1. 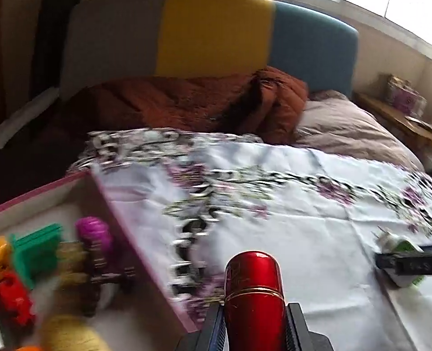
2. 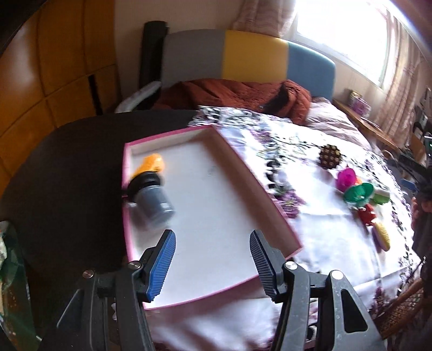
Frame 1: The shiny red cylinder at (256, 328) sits 0.089 meters from the camera.
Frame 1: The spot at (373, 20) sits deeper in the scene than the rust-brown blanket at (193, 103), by 0.381 meters.
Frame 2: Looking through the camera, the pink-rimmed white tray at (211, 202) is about 0.247 meters away.
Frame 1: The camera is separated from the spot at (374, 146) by 0.651 meters.
